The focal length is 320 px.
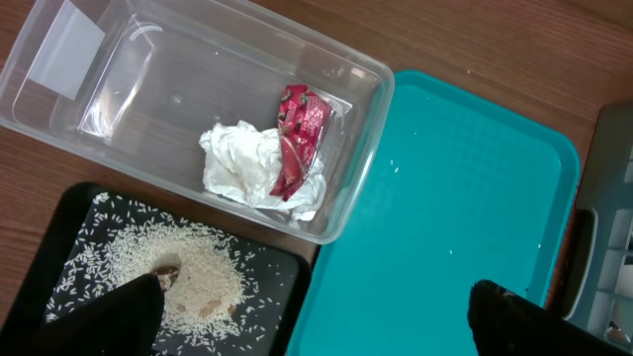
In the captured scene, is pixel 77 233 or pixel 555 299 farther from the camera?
pixel 555 299

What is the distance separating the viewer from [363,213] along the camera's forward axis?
0.402m

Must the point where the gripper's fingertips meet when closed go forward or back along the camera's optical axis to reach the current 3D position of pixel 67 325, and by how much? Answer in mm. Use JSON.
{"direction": "back", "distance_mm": 32}

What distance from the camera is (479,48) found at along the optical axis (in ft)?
1.457

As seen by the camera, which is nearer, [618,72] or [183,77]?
[183,77]

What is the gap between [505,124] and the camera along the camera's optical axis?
1.432ft

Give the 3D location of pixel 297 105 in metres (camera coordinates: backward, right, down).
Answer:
(-0.364, -0.023, -0.083)

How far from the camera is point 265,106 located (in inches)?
15.40

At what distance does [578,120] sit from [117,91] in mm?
614

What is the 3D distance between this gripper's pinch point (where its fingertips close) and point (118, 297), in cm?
5.1

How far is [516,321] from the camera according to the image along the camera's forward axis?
0.242 ft

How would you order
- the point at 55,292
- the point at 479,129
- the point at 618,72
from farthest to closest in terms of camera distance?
the point at 618,72, the point at 479,129, the point at 55,292

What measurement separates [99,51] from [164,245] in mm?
226

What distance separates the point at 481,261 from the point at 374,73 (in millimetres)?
286

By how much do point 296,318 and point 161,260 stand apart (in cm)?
16.9

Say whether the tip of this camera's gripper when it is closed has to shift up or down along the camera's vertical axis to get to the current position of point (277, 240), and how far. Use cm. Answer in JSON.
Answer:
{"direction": "down", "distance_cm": 4.0}

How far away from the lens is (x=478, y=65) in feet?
1.451

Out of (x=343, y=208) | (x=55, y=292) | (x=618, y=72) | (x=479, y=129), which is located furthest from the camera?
(x=618, y=72)

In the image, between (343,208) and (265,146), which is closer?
(343,208)

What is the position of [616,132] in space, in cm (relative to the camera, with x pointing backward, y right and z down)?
(-43.3, 40.7, -6.4)

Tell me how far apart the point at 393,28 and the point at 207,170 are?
305mm

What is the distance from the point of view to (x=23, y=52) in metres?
0.271

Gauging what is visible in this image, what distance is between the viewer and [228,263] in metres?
0.374

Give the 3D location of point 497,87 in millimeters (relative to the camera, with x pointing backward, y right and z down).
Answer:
(-444, 251, -127)

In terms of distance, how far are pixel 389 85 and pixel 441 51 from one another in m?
0.184

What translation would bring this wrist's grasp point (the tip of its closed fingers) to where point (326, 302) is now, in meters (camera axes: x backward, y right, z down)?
(-0.293, 0.012, 0.115)

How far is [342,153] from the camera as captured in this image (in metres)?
0.400
